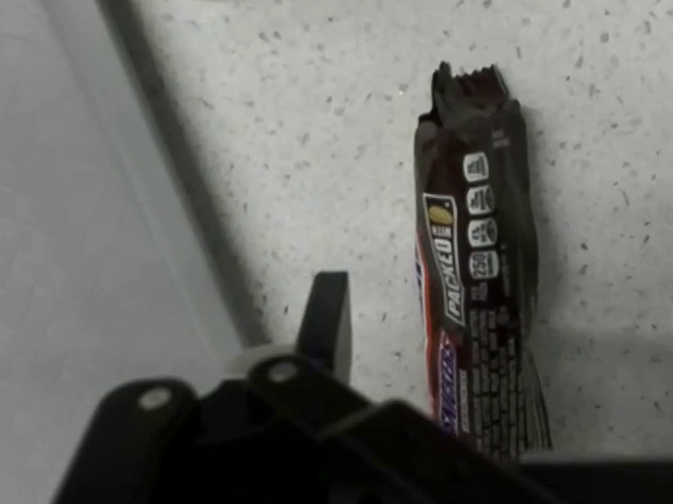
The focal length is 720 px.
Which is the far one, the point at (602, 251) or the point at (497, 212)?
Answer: The point at (602, 251)
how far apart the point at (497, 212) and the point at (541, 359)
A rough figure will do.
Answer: 6 cm
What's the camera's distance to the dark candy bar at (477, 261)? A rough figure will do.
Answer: 18 cm
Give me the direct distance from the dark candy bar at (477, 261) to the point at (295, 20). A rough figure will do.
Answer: 8 cm
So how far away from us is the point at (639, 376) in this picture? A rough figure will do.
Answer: 22 cm
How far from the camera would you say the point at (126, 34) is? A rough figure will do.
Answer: 21 cm
